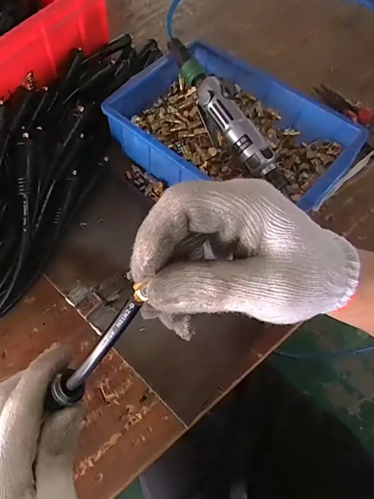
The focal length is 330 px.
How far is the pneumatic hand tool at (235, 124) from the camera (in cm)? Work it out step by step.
Opposite edges: (167, 44), (288, 193)
Actual size parallel to the image plane: about 26.5 cm
Size in pixels = sqrt((288 - 167)^2 + (193 - 44)^2) = 192 px
Depth = focal length * actual size / size in pixels = 330 * 26.5 / 192 = 45.5 cm
